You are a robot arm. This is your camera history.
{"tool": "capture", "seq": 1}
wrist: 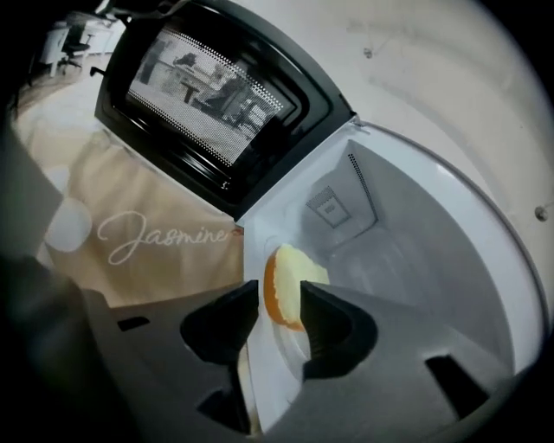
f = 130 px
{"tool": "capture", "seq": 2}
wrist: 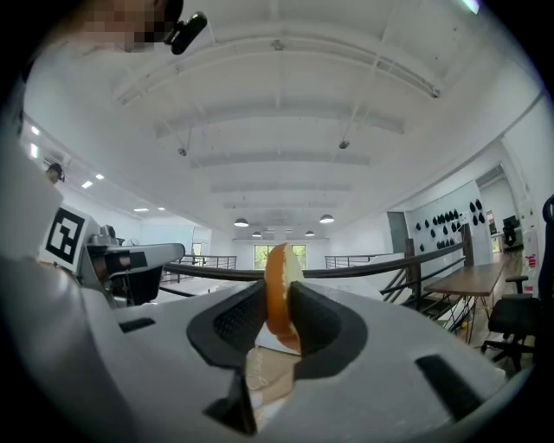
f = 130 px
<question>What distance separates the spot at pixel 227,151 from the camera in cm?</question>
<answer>302.9 cm</answer>
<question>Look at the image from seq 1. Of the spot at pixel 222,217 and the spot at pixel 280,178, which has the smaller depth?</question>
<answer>the spot at pixel 280,178</answer>
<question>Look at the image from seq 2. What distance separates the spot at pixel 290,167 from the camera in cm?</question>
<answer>378.5 cm</answer>
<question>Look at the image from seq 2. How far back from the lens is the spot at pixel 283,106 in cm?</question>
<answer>199.3 cm</answer>
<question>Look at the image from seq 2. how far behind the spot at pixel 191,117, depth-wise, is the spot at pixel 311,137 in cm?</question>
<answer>74.6 cm</answer>
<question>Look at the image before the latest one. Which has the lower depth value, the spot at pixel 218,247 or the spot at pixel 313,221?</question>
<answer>the spot at pixel 218,247</answer>
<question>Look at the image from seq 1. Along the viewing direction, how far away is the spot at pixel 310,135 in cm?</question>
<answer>13.7 cm</answer>
